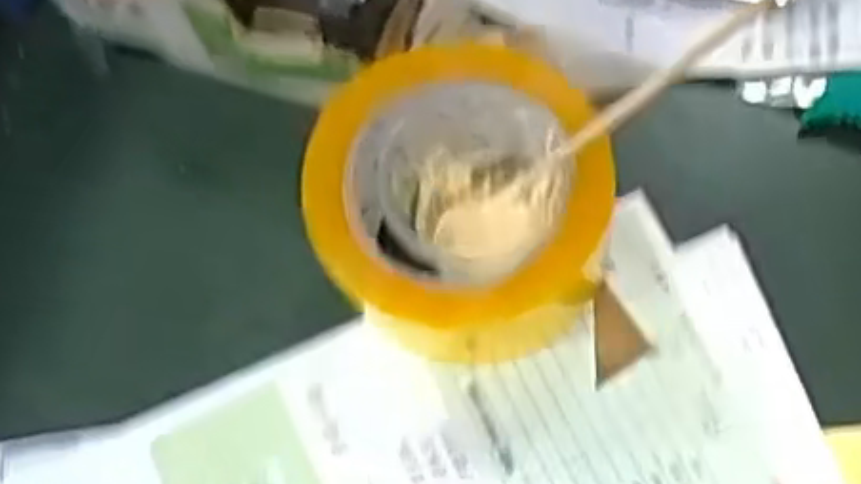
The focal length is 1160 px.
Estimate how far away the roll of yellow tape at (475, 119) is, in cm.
43.2
